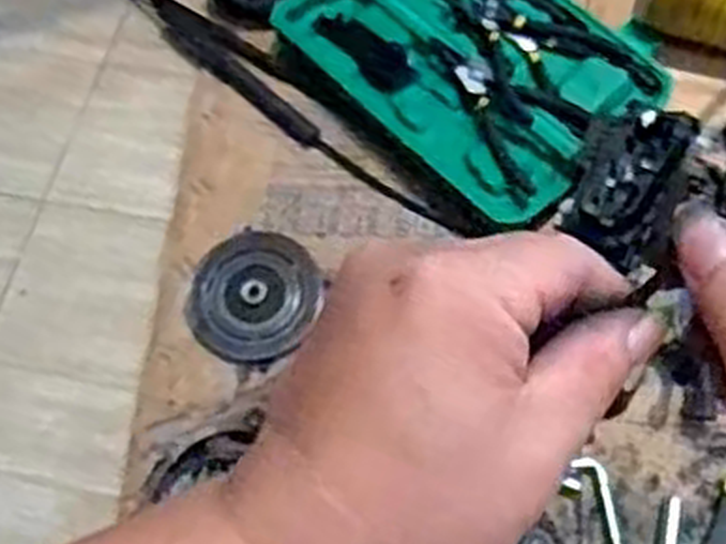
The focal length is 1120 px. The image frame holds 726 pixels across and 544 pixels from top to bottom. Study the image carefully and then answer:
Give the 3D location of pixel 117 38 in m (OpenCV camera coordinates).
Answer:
(-0.219, -0.213, 1.044)

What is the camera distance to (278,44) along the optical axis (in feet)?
3.251

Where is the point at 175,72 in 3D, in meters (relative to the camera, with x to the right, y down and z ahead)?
(-0.162, -0.178, 1.013)

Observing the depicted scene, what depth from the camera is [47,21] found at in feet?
3.532

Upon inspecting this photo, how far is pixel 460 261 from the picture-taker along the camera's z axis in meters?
0.266

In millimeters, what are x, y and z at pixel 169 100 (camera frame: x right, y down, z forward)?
(-165, -151, 1000)

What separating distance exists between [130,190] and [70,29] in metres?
0.202

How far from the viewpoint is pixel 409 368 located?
25.8 cm

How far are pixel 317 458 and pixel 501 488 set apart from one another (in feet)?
0.146

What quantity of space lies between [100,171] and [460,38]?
326 mm

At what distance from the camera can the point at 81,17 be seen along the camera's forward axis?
107.4 centimetres

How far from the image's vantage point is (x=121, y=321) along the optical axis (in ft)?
3.110

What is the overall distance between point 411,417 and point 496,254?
45 millimetres

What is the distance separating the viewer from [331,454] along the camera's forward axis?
262 millimetres

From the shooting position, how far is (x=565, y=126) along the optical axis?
89.5cm

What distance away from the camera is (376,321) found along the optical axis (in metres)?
0.265
